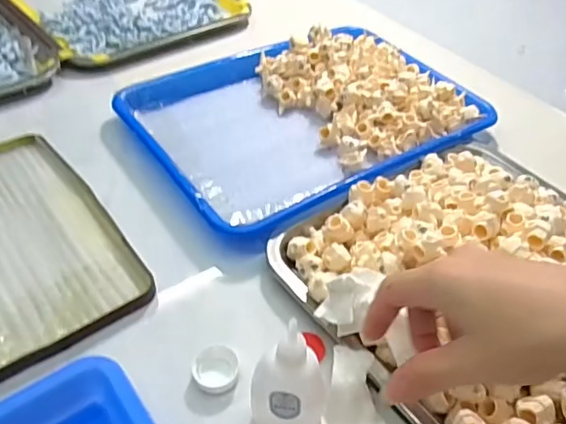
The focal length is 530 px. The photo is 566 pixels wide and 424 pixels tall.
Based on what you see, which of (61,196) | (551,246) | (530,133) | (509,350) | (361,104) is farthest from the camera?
(530,133)

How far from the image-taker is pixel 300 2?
2.642 feet

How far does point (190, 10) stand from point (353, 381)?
0.566m

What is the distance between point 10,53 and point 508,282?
2.008 feet

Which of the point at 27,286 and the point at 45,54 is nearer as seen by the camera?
the point at 27,286

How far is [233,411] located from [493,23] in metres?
0.750

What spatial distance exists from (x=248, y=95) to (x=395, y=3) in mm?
392

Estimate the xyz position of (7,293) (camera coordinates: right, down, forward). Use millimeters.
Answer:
(-200, 60, 400)

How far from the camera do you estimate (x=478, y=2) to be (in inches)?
33.72

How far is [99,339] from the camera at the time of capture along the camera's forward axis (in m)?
0.372

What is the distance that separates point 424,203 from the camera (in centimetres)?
40.7

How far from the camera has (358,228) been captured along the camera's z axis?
42.6 centimetres

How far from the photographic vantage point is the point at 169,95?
58.6 centimetres

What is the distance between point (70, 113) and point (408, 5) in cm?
55.4

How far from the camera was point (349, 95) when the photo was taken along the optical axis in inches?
21.44

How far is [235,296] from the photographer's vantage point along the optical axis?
403 millimetres

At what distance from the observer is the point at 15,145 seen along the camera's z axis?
1.701 feet

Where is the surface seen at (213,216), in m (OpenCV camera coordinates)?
(-0.055, 0.003, 0.430)

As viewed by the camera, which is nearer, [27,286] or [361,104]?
[27,286]

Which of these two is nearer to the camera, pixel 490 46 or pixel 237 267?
pixel 237 267

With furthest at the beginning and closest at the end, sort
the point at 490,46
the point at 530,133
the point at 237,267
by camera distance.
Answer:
1. the point at 490,46
2. the point at 530,133
3. the point at 237,267

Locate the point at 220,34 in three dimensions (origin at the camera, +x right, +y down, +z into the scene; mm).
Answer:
(-82, -236, 721)

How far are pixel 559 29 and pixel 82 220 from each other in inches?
29.05
